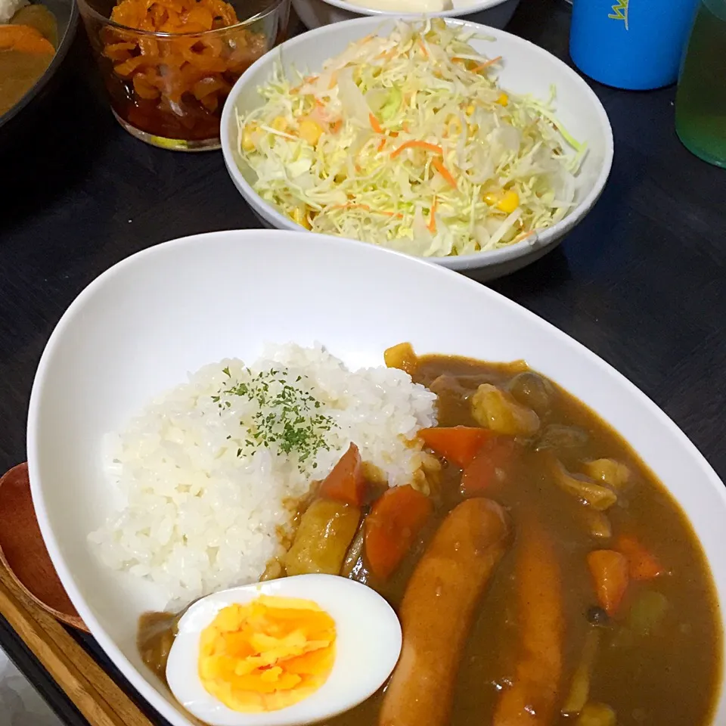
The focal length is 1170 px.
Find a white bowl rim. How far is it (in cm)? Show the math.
Location: (449, 260)
Edges: (231, 91), (603, 187)
Span in pixels = √((603 - 231)² + (187 - 91)²) = 384 px
Real span ≈ 14.0 cm
Depth = focal length · real span / span in pixels = 1170 · 14.0 / 384 = 42.7 cm
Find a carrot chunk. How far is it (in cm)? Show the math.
Location: (394, 528)
Edges: (373, 573), (413, 488)
Span in pixels = √((413 - 373)² + (573 - 488)²) = 94 px
Real span ≈ 2.8 cm
Depth = focal length · real span / span in pixels = 1170 · 2.8 / 94 = 34.9 cm
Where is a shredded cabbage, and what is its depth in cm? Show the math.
Location: (412, 146)
Edges: (240, 125), (578, 167)
Span in pixels = √((578 - 240)² + (167 - 125)²) = 341 px
Real span ≈ 13.2 cm
Depth = focal length · real span / span in pixels = 1170 · 13.2 / 341 = 45.3 cm
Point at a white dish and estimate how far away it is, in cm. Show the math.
Location: (514, 78)
Edges: (230, 93), (611, 153)
Span in pixels = √((611 - 230)² + (153 - 93)²) = 386 px
Real span ≈ 15.5 cm
Depth = focal length · real span / span in pixels = 1170 · 15.5 / 386 = 47.0 cm
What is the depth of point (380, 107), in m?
0.466
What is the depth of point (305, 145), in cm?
45.7
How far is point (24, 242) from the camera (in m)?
0.467
